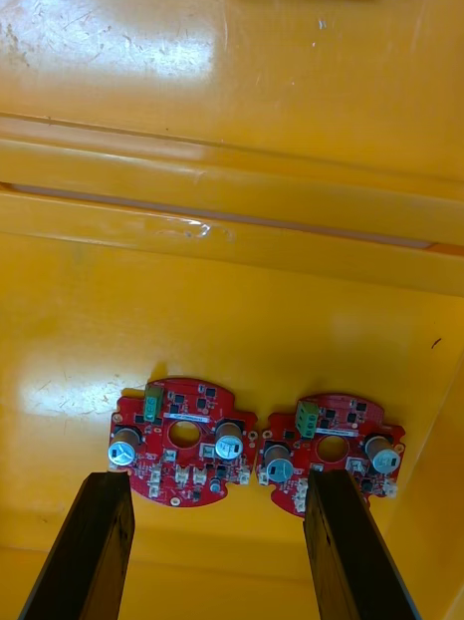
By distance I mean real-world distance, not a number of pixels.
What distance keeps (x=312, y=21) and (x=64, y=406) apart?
0.246m

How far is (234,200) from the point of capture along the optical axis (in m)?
0.132

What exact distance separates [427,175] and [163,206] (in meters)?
0.133

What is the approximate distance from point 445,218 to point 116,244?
0.375 ft

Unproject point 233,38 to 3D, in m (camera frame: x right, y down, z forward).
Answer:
(0.001, -0.119, 0.166)

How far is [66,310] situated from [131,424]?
80 millimetres

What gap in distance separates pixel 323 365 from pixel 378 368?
33mm

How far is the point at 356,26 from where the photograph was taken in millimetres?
164

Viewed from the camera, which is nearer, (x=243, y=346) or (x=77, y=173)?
(x=77, y=173)

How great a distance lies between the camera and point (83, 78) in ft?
0.566

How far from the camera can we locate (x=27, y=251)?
0.205 meters

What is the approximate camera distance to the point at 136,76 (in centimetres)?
17.2

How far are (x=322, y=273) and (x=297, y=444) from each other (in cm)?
14.1

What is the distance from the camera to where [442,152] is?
0.184 meters

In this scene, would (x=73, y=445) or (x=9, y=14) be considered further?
(x=73, y=445)

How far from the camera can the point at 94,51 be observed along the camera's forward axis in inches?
6.62

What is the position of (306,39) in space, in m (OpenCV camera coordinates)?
(0.032, -0.118, 0.167)

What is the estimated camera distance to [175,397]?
0.237m

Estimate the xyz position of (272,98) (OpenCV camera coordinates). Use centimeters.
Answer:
(1.8, -9.7, 17.6)

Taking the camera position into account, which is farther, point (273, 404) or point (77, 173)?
point (273, 404)

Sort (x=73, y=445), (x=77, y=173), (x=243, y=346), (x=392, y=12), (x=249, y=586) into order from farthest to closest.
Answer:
(x=249, y=586) → (x=73, y=445) → (x=243, y=346) → (x=392, y=12) → (x=77, y=173)

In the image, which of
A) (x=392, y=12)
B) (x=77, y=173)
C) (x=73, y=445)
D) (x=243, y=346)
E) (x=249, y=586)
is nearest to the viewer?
(x=77, y=173)

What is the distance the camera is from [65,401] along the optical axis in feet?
0.799
